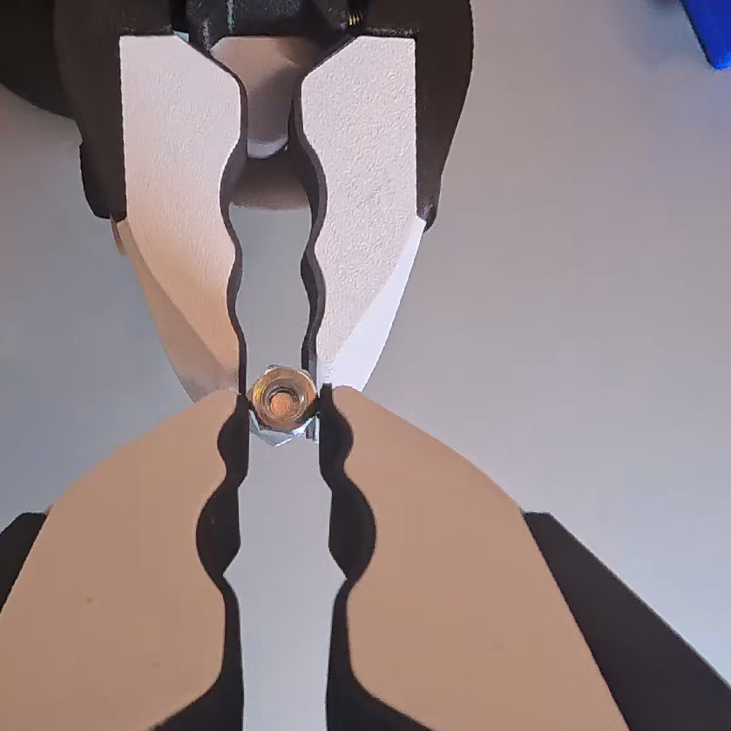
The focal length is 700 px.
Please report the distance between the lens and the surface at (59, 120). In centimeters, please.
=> 28.2 centimeters
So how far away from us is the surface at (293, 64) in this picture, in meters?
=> 0.187 meters
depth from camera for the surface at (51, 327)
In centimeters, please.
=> 26.2 centimeters
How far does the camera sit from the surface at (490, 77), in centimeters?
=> 33.0 centimeters
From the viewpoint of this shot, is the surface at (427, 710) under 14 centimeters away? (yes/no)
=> Yes
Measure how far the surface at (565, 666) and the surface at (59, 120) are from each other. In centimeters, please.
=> 28.5 centimeters
